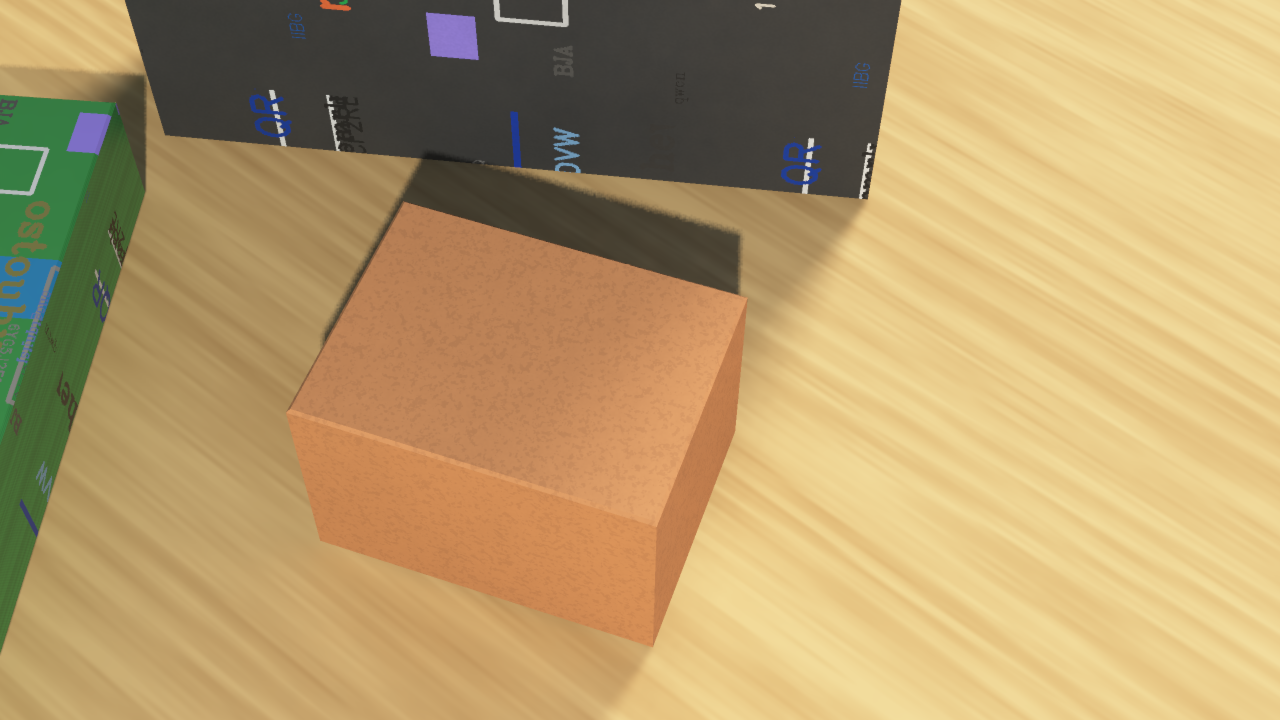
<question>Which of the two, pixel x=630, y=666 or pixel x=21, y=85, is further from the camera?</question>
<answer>pixel x=21, y=85</answer>
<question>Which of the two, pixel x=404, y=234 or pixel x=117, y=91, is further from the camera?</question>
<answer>pixel x=117, y=91</answer>
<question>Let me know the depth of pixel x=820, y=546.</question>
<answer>17.9 inches</answer>
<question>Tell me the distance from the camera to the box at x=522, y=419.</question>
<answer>16.0 inches</answer>
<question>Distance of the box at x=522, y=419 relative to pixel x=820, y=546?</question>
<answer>3.6 inches</answer>
